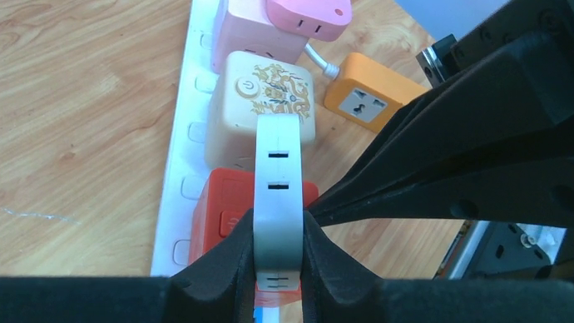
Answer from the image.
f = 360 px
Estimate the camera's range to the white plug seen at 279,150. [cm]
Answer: 13 centimeters
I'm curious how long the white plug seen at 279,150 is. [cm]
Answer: 6 centimeters
